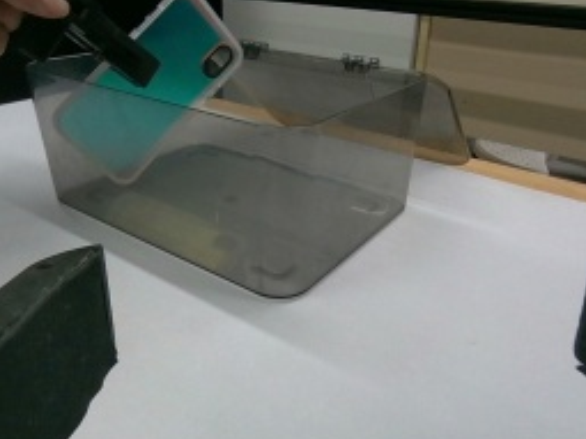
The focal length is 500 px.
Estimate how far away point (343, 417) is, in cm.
20.7
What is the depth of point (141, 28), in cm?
35.6
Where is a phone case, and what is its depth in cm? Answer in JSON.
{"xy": [116, 125], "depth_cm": 28.9}
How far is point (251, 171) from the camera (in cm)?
24.1
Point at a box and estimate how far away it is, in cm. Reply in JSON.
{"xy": [270, 185], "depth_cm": 24.0}
